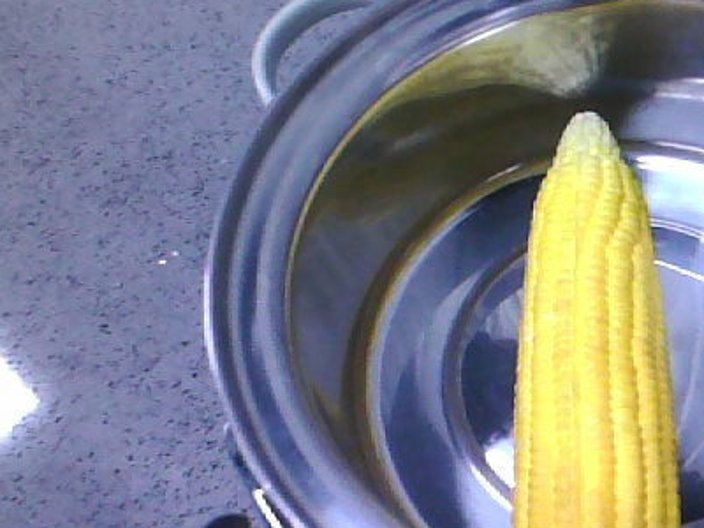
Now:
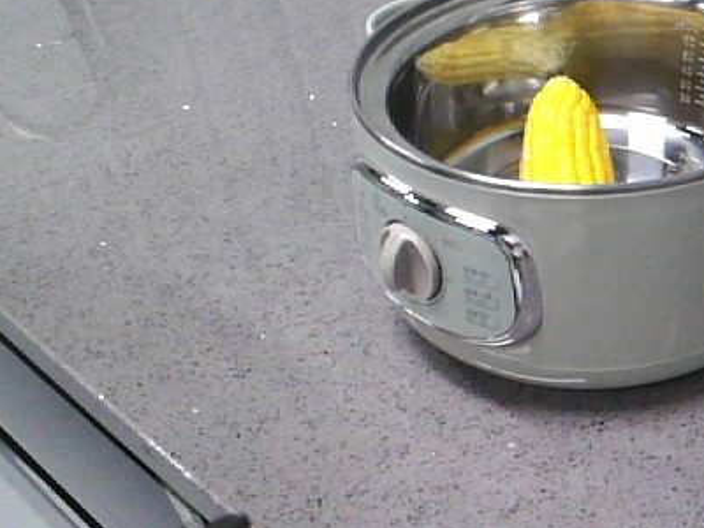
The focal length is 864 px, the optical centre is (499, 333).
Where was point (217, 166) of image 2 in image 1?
[83, 168]
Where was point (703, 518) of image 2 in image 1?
out of view
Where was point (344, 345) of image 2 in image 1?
out of view
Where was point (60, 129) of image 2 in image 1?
out of view
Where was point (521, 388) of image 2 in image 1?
out of view
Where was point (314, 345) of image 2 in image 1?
out of view
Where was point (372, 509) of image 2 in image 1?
out of view
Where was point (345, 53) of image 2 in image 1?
out of view
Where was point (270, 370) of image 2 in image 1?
out of view
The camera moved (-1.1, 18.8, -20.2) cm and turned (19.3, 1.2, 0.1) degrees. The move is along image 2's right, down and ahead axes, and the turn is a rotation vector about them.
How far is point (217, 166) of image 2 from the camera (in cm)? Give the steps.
Match in image 1: (83, 168)
Lens distortion: small
Without the rotation = (83, 168) rotated by (-19.3, -1.2, -0.1) degrees = (63, 463)
Shift in y = 463 - 166 = 297 px
Pixels from centre = 463 - 333 = 130 px
Depth = (focal length * move down - pixels from centre * move ahead) / shift = (864 * 18.8 - 130 * (-20.2)) / 297 = (16243.2 - (-2626)) / 297 = 18869.2 / 297 = 63.5 cm
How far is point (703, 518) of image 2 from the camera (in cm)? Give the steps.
Match in image 1: out of view, so can't triangulate
Depth ~ 38.9 cm
